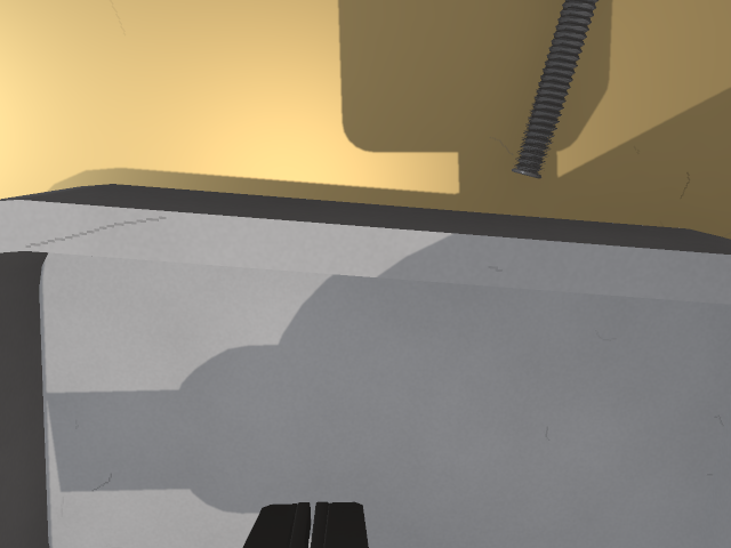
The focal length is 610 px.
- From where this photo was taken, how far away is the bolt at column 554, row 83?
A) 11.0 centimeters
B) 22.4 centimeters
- A)
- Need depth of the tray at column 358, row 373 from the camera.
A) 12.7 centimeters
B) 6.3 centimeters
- A)
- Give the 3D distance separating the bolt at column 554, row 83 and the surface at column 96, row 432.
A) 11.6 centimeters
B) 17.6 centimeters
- A)
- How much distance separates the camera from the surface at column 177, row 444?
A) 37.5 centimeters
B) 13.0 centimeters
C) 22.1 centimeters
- B)
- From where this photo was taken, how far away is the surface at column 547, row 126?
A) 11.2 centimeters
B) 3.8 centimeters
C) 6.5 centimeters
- A)
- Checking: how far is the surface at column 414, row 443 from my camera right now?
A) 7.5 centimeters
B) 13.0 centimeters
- B)
